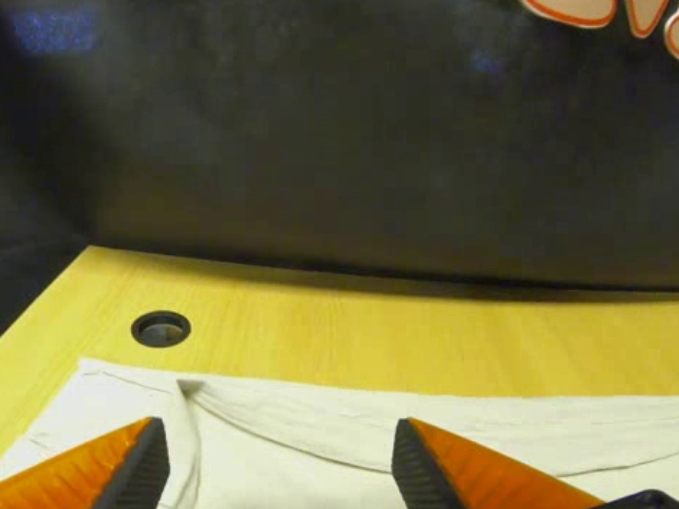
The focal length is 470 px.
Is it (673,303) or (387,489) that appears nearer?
(387,489)

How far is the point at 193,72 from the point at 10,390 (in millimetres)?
330

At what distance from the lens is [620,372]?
406mm

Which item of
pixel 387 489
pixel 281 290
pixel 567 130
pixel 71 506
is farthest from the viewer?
pixel 281 290

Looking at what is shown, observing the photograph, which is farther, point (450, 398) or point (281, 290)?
point (281, 290)

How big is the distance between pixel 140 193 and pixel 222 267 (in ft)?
0.418

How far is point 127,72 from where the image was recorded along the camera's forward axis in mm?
326

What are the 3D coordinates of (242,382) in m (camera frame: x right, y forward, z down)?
(-0.071, 0.330, 0.111)

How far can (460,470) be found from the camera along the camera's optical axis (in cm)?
11.5

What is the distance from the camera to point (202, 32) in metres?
0.301

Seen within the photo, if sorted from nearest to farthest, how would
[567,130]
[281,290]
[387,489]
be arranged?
[387,489] < [567,130] < [281,290]

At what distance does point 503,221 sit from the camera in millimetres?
434

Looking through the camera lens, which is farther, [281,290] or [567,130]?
[281,290]

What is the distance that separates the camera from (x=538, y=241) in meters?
0.452

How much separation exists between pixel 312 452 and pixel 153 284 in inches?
10.37

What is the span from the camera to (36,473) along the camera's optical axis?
3.66 inches

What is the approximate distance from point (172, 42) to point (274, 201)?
0.621 ft

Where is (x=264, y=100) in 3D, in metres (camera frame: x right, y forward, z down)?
(-0.059, 0.348, -0.141)

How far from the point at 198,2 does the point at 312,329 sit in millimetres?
335

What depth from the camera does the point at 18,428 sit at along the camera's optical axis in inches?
10.02

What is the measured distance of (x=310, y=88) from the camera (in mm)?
340

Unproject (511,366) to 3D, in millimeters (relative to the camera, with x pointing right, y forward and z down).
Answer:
(164, 406, 121)

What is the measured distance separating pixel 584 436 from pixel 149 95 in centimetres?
48.3
